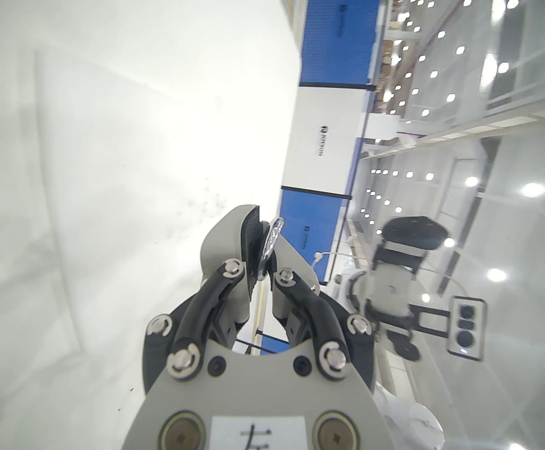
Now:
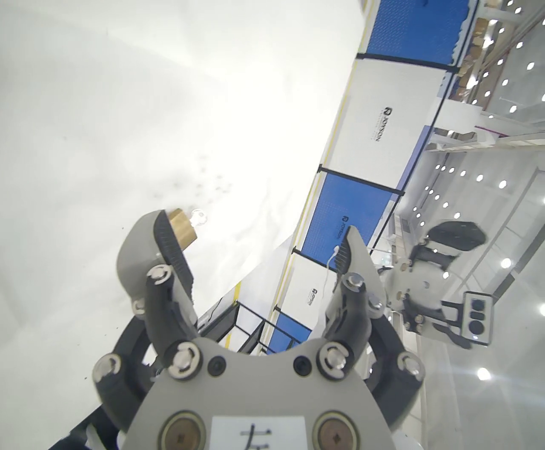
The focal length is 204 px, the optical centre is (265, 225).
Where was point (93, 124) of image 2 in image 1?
[140, 154]
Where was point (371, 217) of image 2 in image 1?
[329, 223]
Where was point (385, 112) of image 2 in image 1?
[322, 130]
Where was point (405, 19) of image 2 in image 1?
[326, 50]
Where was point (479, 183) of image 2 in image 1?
[410, 179]
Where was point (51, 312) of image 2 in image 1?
[99, 332]
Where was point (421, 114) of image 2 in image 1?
[352, 128]
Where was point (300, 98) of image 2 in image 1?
[265, 125]
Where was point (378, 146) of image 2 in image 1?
[322, 160]
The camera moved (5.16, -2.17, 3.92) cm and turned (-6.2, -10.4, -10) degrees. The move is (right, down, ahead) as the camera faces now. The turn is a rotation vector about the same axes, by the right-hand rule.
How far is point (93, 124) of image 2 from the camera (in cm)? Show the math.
In image 1: (140, 154)
Lens distortion: too large to triangulate
Estimated depth ≈ 11.9 cm
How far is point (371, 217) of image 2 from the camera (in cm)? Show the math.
In image 1: (329, 223)
Lens distortion: small
Corrected for the turn = (329, 223) rotated by (6.2, 10.4, 10) degrees = (374, 215)
Shift in x = 374 - 371 = 3 px, too small to triangulate
Estimated depth ≈ 301.6 cm
